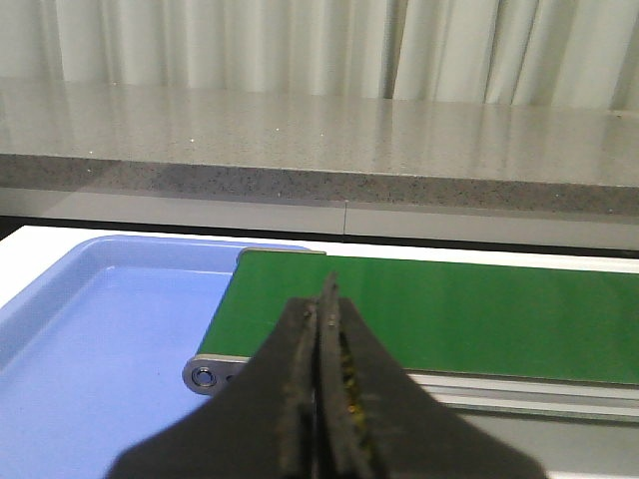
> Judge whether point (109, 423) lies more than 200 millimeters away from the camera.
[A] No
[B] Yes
[B]
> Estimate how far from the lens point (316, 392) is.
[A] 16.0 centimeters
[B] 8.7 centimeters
[B]
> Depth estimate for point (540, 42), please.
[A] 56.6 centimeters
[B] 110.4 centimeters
[B]
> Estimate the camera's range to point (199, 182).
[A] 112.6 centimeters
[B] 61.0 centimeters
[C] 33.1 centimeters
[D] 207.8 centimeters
[B]
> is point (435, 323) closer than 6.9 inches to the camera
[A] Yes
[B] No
[B]
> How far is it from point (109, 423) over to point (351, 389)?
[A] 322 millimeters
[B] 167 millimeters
[A]
